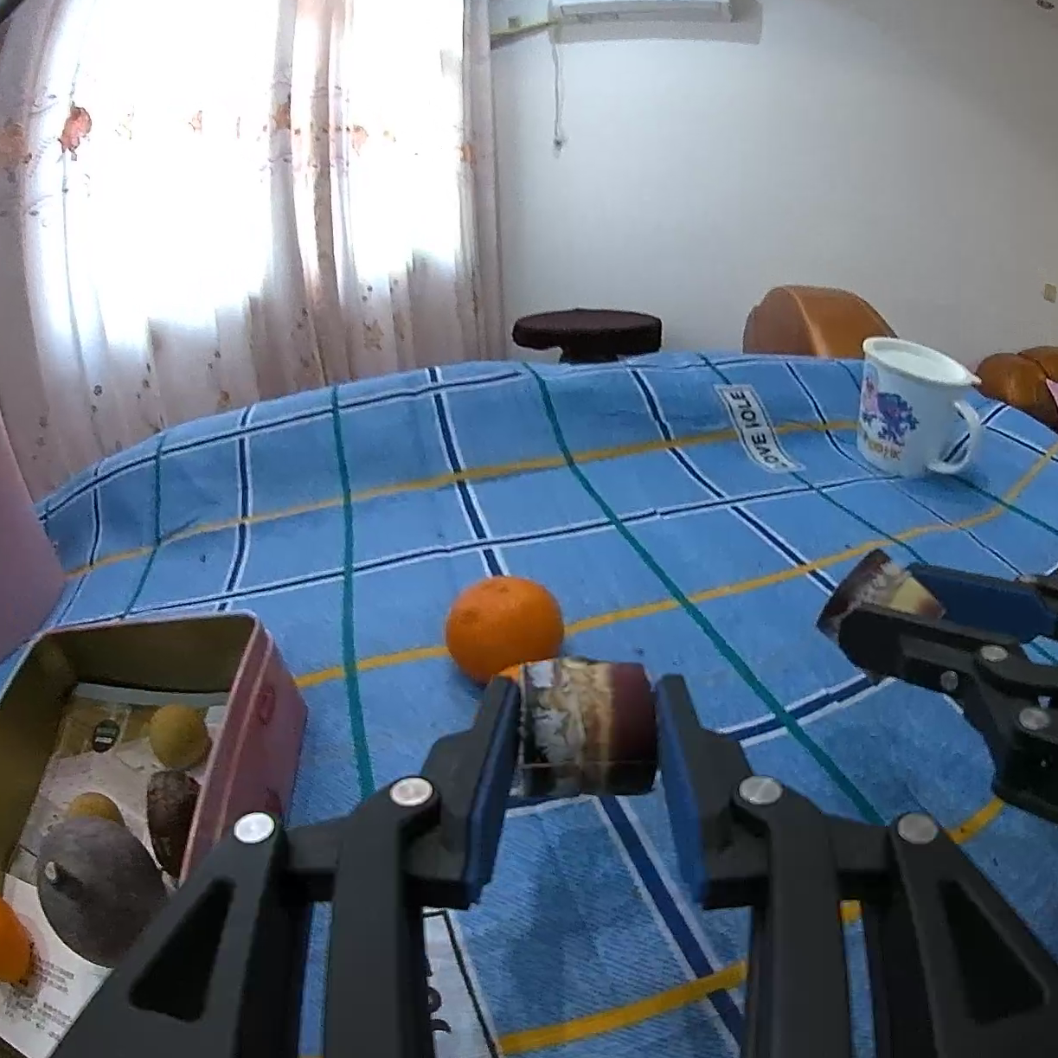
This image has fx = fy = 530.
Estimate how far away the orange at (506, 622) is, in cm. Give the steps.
True size: about 4.6 cm
Endpoints: (447, 644), (557, 604)
Size in pixels = sqrt((557 - 447)^2 + (644 - 604)^2) = 117 px
Depth = focal length * true size / size in pixels = 530 * 4.6 / 117 = 20.8 cm
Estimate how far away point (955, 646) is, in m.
0.108
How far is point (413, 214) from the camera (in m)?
1.572
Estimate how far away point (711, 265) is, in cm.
211.0
